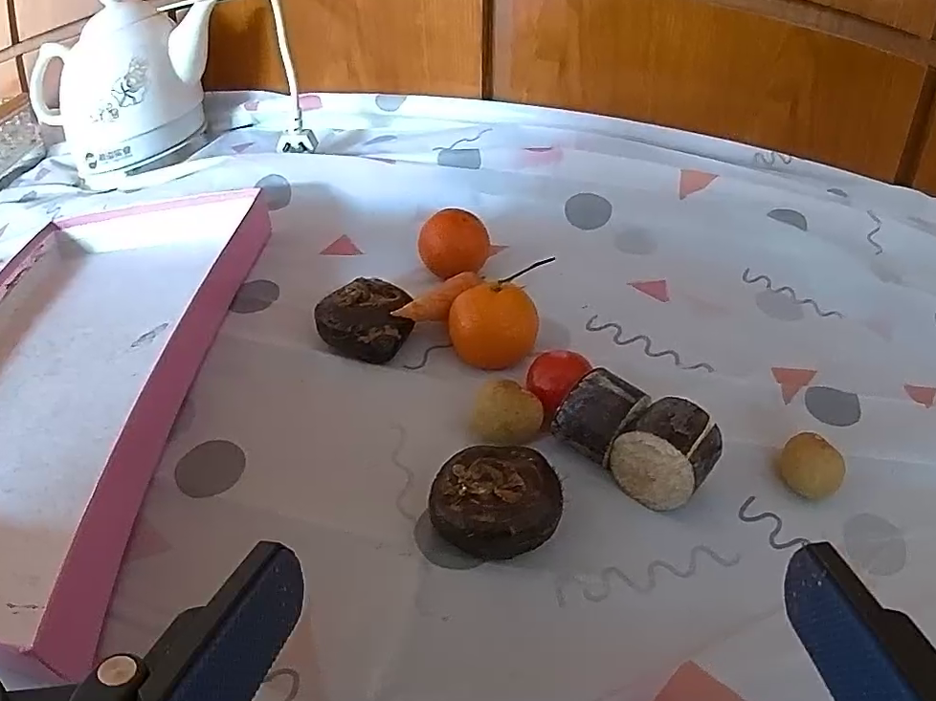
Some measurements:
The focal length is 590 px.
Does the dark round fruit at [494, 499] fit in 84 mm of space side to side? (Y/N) Y
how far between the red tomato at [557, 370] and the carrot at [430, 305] Approximately 70 mm.
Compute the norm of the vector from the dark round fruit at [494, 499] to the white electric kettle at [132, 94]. Looks like 491 mm.
